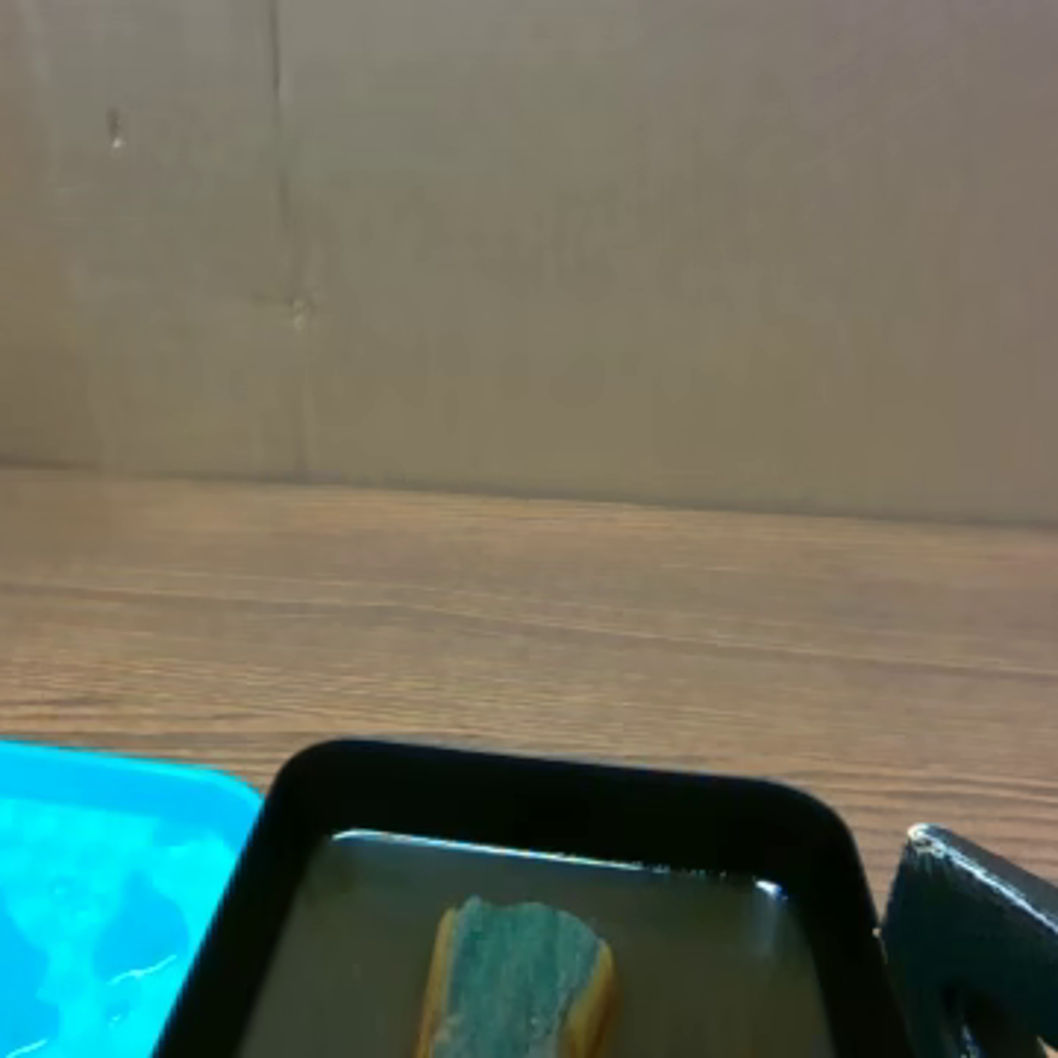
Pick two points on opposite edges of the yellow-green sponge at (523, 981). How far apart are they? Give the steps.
Real size ≈ 5.3 cm
Opposite edges: (429, 975), (605, 987)
Size in the image = √((605 − 429)² + (987 − 975)²) = 176 px
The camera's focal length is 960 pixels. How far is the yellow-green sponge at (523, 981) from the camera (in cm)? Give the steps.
Distance from the camera = focal length × real size ÷ size in the image = 960 × 5.3 ÷ 176 = 28.9 cm
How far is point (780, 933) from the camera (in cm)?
31.0
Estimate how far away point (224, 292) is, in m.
0.60
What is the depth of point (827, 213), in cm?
52.9
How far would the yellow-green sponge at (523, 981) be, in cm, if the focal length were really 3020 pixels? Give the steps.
Distance from the camera = focal length × real size ÷ size in the image = 3020 × 5.3 ÷ 176 = 90.9 cm
